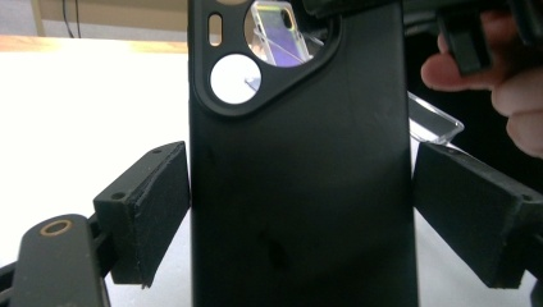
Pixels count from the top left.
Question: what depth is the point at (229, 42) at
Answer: ~10.1 centimetres

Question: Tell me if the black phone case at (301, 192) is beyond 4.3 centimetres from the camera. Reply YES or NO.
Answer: YES

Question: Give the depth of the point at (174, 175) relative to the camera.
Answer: ~8.1 centimetres

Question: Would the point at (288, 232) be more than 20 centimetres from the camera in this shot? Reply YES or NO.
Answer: NO

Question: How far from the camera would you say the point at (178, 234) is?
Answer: ~18.6 centimetres

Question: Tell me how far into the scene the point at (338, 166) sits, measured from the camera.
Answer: ~8.7 centimetres

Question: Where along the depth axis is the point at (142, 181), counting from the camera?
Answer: ~6.7 centimetres

